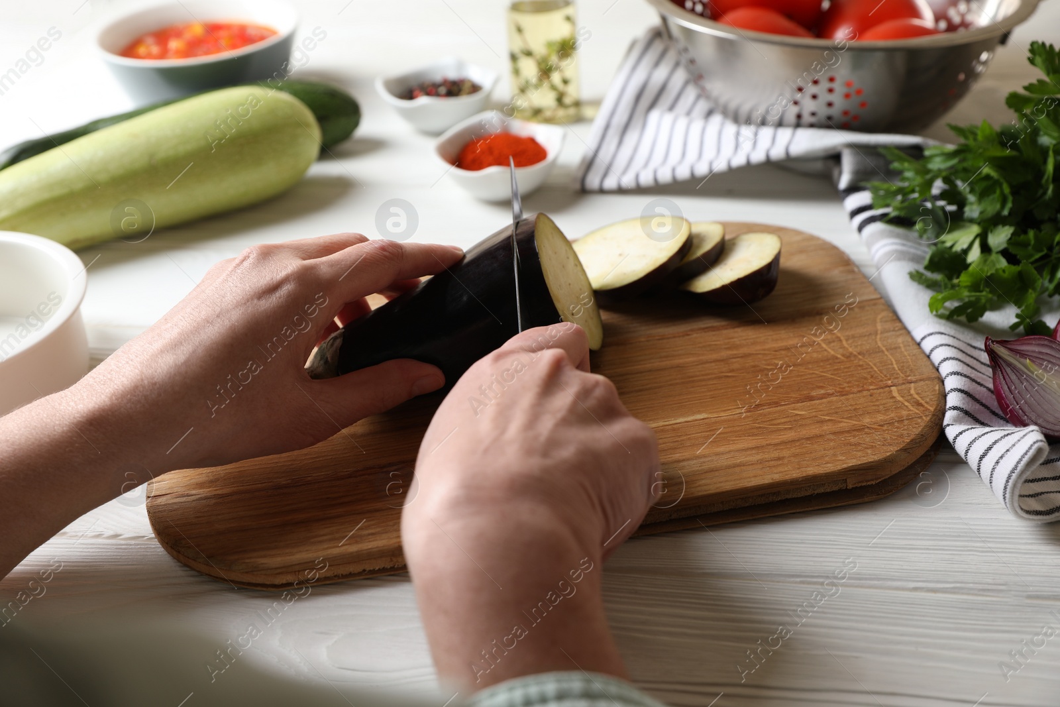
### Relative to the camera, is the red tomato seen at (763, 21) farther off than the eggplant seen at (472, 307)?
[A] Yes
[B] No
A

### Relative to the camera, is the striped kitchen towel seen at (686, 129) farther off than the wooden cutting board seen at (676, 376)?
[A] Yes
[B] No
A

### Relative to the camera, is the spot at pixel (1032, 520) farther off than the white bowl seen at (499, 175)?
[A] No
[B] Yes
A

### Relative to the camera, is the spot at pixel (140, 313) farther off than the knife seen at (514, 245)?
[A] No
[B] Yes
B

